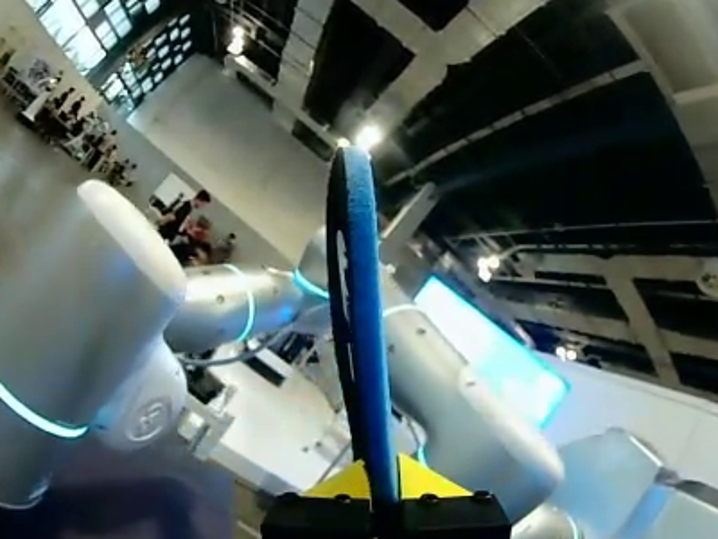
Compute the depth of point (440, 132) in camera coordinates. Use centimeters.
624.4 centimeters from the camera.
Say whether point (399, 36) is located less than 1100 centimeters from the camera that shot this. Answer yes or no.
Yes
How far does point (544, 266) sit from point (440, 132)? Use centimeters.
About 319.0 centimeters.
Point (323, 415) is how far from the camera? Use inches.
Point (323, 415) sits about 181.0 inches away.
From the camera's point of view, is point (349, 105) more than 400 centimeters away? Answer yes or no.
Yes
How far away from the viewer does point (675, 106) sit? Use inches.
113.7 inches or so.
